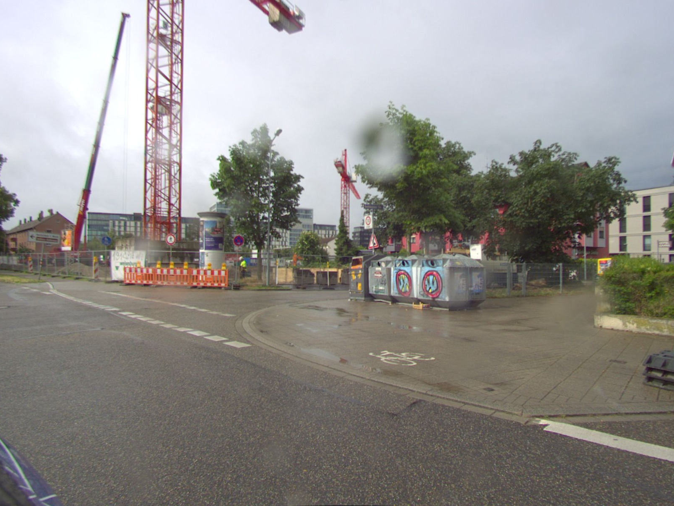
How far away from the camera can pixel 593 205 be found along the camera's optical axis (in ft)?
63.2

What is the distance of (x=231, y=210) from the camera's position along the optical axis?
26154 mm

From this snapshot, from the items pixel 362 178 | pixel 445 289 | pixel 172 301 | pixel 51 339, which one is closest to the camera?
pixel 51 339

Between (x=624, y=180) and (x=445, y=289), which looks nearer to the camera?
(x=445, y=289)

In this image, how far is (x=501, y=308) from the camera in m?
12.6

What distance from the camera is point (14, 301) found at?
49.3ft

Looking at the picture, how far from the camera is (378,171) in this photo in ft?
62.6

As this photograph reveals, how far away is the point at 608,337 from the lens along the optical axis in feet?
27.4

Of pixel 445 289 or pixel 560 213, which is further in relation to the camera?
pixel 560 213

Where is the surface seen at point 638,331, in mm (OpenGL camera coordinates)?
(5897, -1486, -8084)

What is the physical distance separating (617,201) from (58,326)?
22.2m

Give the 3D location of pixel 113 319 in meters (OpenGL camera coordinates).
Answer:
(-5.22, -1.52, -9.96)

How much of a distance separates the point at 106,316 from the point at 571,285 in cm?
2179

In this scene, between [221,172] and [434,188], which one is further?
[221,172]

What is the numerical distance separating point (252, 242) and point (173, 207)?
9686mm

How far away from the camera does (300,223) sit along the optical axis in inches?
1021

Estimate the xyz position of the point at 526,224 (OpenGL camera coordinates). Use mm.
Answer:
(8884, 1301, -19479)

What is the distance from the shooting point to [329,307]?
13962 millimetres

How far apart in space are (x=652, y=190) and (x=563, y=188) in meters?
55.8

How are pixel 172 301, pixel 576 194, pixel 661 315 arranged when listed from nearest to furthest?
1. pixel 661 315
2. pixel 172 301
3. pixel 576 194

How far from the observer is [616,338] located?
27.1 feet

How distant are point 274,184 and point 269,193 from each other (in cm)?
89

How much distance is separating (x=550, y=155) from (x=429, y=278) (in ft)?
40.9
